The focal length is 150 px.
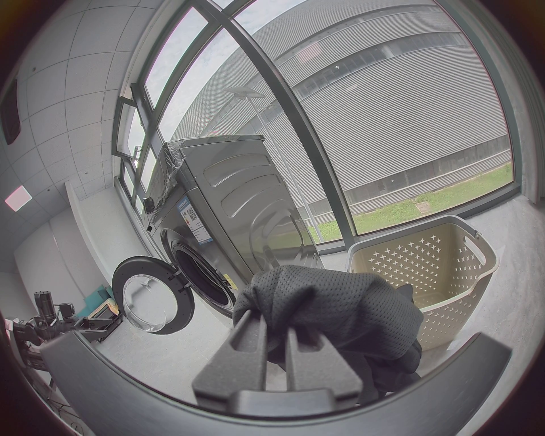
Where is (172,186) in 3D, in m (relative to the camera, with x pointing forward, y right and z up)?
(0.271, -0.212, 0.067)

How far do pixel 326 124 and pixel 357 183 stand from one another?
0.395 m

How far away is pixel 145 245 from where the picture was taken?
3.044m

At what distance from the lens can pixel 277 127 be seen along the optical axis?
2.733 feet

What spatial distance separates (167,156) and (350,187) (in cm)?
92.5

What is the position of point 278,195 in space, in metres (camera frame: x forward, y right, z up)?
(0.521, 0.022, 0.081)

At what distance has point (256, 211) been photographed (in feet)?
1.344

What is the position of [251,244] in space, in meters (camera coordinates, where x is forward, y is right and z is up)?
(0.363, -0.052, -0.066)

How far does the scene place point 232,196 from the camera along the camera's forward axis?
0.356 m

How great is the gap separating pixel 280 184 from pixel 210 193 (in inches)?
11.96

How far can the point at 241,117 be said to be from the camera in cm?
90.9

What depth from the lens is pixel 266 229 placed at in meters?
0.419

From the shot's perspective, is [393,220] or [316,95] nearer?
[316,95]

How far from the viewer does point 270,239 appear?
16.61 inches

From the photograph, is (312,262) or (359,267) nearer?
(359,267)

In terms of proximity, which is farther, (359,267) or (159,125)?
(159,125)

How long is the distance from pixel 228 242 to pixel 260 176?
248 mm

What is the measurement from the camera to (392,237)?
1.229 ft

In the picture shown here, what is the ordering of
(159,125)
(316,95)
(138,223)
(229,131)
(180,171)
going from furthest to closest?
(138,223) → (159,125) → (229,131) → (316,95) → (180,171)

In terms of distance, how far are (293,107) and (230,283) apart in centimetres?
81.5

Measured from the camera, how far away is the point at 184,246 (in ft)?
1.427

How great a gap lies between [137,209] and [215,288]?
3871mm

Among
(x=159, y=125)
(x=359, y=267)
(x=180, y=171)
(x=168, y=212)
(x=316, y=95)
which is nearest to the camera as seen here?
(x=180, y=171)
